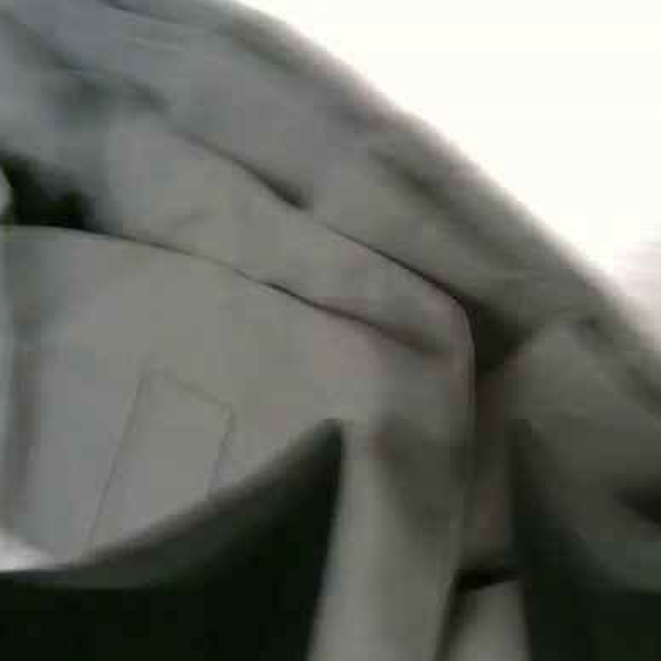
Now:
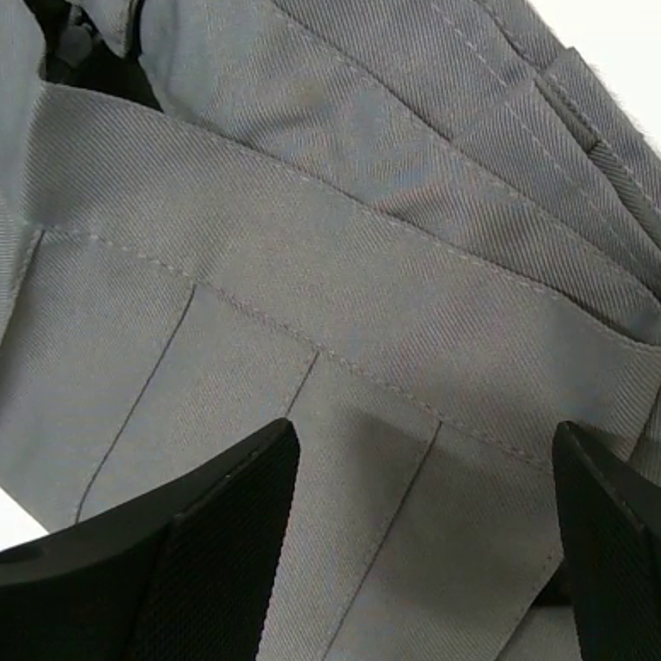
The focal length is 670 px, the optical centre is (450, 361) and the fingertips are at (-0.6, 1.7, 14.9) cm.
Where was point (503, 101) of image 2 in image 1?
[347, 166]
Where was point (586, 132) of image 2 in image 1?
[423, 174]
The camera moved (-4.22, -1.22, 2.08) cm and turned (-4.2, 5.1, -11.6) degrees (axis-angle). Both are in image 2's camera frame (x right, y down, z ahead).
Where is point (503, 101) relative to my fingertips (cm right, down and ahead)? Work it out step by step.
Match in image 1: (347, 166)
Lens distortion: small
With the camera's turn undone = (347, 166) rotated by (4.2, -5.1, 11.6) degrees = (330, 84)
Parallax in x = 330 − 503 = -173 px
Pixels from centre = 330 − 450 = -120 px
Depth = (focal length × move right − pixels from centre × move ahead) ÷ parallax = (670 × (-4.22) − (-120) × 2.08) ÷ (-173) = (-2827.4 − (-249.6)) ÷ (-173) = -2577.8 ÷ (-173) = 14.9 cm
Right of the camera = (x − centre x) × depth ÷ focal length = (503 − 450) × 14.9 ÷ 670 = 1.2 cm
Down from the camera = (y − centre y) × depth ÷ focal length = (101 − 361) × 14.9 ÷ 670 = -5.8 cm
Offset = (right, down, depth) − fingertips = (1.2, -5.8, 14.9) − (-0.6, 1.7, 14.9) = (1.8, -7.5, 0.0) cm
Between the fingers? no
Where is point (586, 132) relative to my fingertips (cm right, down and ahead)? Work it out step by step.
Match in image 1: (423, 174)
Lens distortion: small
With the camera's turn undone = (423, 174) rotated by (4.2, -5.1, 11.6) degrees = (406, 111)
Parallax in x = 406 − 586 = -180 px
Pixels from centre = 406 − 450 = -44 px
Depth = (focal length × move right − pixels from centre × move ahead) ÷ parallax = (670 × (-4.22) − (-44) × 2.08) ÷ (-180) = (-2827.4 − (-91.52)) ÷ (-180) = -2735.88 ÷ (-180) = 15.2 cm
Right of the camera = (x − centre x) × depth ÷ focal length = (586 − 450) × 15.2 ÷ 670 = 3.1 cm
Down from the camera = (y − centre y) × depth ÷ focal length = (132 − 361) × 15.2 ÷ 670 = -5.2 cm
Offset = (right, down, depth) − fingertips = (3.1, -5.2, 15.2) − (-0.6, 1.7, 14.9) = (3.7, -6.9, 0.3) cm
Between the fingers? no
